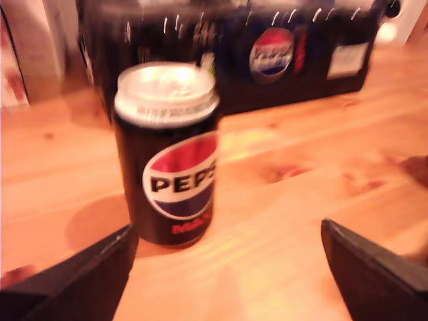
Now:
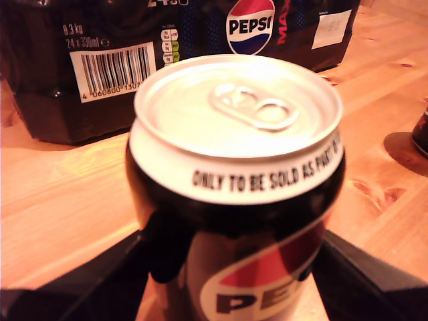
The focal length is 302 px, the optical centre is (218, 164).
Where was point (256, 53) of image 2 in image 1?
[278, 74]
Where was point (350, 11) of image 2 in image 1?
[366, 44]
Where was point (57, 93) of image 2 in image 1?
hidden
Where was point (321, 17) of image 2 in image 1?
[337, 47]
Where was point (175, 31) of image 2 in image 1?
[213, 54]
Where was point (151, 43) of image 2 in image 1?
[194, 62]
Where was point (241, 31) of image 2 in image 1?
[264, 57]
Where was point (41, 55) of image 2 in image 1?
[123, 66]
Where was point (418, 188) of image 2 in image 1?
[399, 183]
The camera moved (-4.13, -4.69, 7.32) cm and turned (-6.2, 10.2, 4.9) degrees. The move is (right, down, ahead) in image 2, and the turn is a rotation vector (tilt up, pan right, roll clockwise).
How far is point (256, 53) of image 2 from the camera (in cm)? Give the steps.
Same point in image 1: (278, 74)
Lens distortion: small
Without the rotation = (278, 74) rotated by (6.2, -10.2, -4.9) degrees = (215, 36)
Shift in x = 215 - 256 = -41 px
Pixels from centre = 215 - 218 = -3 px
Depth = (focal length · move right - pixels from centre · move ahead) / shift = (302 · (-4.13) - (-3) · 7.32) / (-41) = (-1247.26 - (-21.96)) / (-41) = -1225.3 / (-41) = 29.9 cm
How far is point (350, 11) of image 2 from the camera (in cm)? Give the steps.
Same point in image 1: (366, 44)
Lens distortion: small
Without the rotation = (366, 44) rotated by (6.2, -10.2, -4.9) degrees = (298, 4)
Shift in x = 298 - 350 = -52 px
Pixels from centre = 298 - 218 = 80 px
Depth = (focal length · move right - pixels from centre · move ahead) / shift = (302 · (-4.13) - 80 · 7.32) / (-52) = (-1247.26 - 585.6) / (-52) = -1832.86 / (-52) = 35.2 cm
